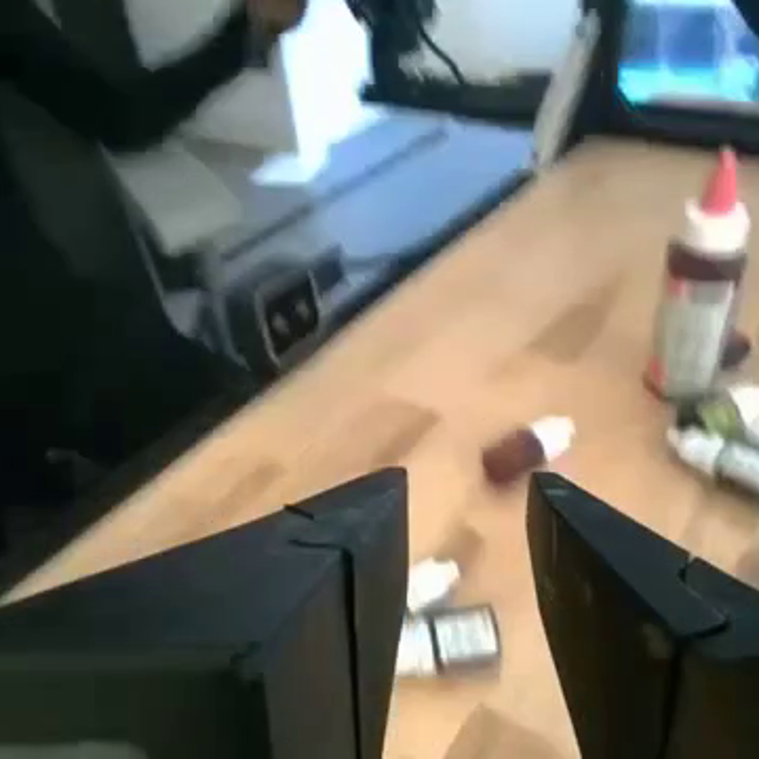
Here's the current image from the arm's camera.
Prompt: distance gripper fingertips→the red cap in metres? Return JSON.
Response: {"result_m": 0.238}

